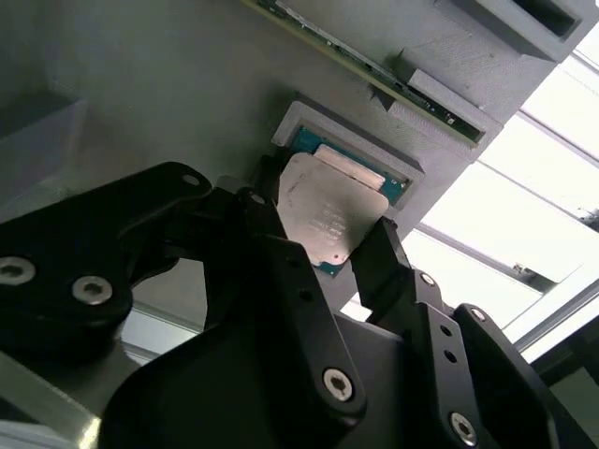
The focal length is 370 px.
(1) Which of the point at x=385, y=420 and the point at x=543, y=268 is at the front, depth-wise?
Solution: the point at x=385, y=420
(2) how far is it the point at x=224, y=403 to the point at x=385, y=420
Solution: 3.1 cm
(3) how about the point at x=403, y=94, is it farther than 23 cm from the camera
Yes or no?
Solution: no
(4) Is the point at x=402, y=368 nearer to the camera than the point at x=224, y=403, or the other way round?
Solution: the point at x=224, y=403
